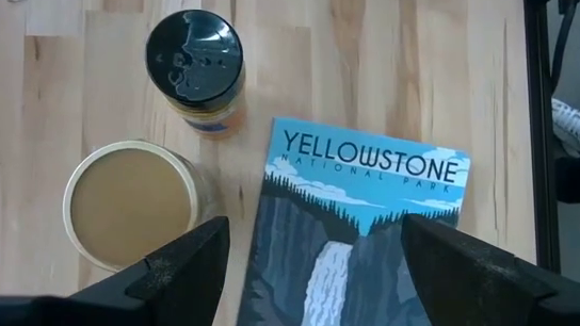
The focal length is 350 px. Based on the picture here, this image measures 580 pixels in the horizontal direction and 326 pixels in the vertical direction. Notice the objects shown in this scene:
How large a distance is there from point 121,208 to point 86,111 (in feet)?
0.475

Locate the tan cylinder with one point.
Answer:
(134, 201)

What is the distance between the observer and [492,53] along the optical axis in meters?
0.298

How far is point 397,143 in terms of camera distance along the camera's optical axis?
26.9 centimetres

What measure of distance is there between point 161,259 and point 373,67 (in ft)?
0.827

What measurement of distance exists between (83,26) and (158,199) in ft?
0.624

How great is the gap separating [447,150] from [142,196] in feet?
0.725

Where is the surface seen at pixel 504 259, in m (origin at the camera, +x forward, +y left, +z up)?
(0.073, -0.045, -0.020)

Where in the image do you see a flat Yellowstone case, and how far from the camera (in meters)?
(365, 241), 0.264 meters

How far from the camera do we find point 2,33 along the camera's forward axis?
25.1 centimetres

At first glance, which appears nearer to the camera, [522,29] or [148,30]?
[148,30]

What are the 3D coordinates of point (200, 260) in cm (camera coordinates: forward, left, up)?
(7.9, 2.1, -2.3)

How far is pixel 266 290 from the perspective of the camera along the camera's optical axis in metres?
0.256

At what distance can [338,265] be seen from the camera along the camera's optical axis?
10.28 inches

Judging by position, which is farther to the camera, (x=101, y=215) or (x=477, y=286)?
(x=101, y=215)

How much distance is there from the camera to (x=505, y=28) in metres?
0.302

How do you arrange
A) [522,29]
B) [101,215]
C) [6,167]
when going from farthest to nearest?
[522,29] → [6,167] → [101,215]

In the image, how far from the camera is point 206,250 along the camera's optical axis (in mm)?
83

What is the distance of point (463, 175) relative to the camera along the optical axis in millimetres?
268
